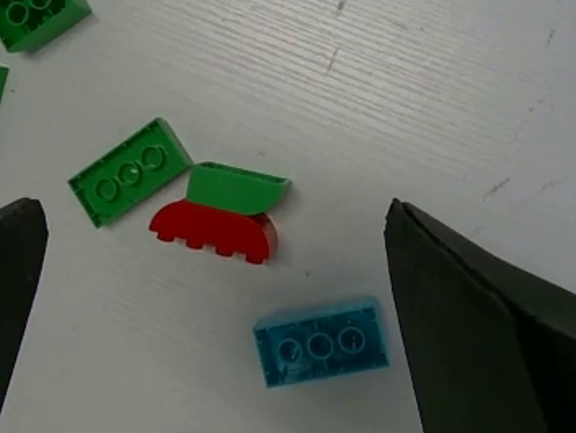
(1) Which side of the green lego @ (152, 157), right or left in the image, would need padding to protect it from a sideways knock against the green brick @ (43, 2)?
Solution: left
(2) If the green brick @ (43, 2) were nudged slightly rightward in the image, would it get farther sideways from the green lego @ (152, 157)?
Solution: no
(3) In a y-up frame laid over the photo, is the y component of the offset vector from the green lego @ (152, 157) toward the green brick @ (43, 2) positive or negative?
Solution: positive
